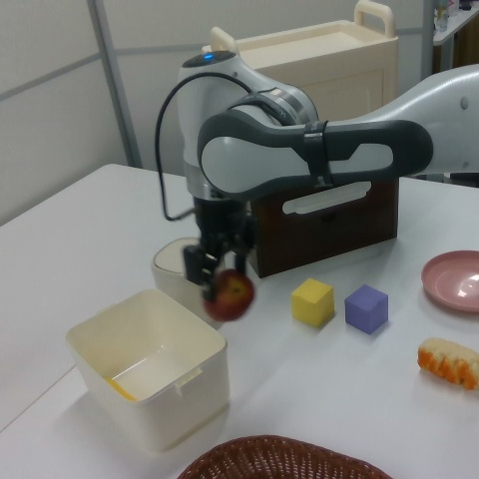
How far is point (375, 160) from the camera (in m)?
0.608
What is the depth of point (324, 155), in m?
0.619
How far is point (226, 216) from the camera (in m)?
0.825
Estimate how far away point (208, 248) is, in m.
0.855
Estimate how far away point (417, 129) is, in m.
0.589
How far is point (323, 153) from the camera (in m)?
0.619
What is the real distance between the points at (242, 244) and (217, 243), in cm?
5.5
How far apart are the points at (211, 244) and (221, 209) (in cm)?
6.3
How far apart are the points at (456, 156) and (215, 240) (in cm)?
37.6
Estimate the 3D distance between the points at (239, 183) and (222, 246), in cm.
22.0
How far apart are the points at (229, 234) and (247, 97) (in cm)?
22.3
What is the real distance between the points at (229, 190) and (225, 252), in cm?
23.1
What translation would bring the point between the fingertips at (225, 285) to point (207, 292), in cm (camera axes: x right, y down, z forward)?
-2.3, 0.7, -4.2
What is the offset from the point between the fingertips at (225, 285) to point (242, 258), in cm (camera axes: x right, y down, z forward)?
2.8, -4.1, -0.1
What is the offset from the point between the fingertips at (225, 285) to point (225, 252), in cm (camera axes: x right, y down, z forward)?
0.4, -5.2, -4.8
